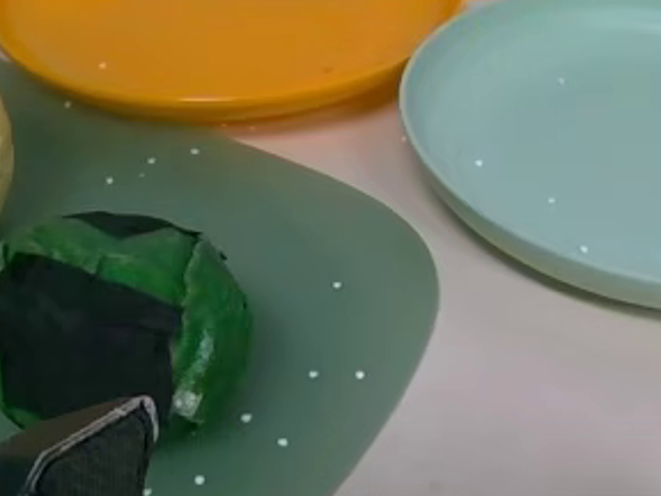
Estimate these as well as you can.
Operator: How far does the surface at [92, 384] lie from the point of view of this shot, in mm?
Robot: 195 mm.
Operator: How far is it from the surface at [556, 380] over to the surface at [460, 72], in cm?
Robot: 15.3 cm.
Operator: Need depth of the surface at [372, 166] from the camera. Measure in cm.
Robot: 31.4 cm.
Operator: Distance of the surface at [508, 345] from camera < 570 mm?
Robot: Yes.
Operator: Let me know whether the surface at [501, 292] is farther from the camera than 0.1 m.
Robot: Yes.
